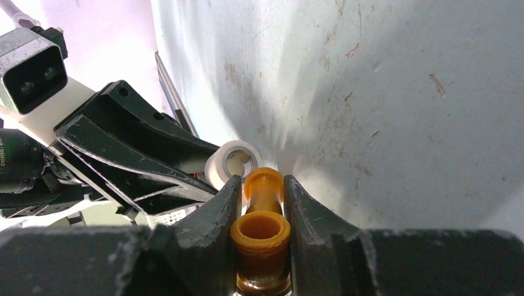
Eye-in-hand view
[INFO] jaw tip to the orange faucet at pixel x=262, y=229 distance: 5 centimetres
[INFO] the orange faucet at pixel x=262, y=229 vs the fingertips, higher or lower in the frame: lower
